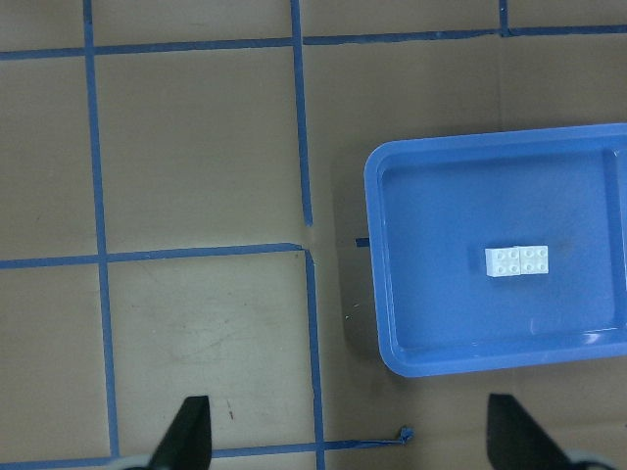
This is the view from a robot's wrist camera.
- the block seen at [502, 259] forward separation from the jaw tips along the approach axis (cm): 35.7
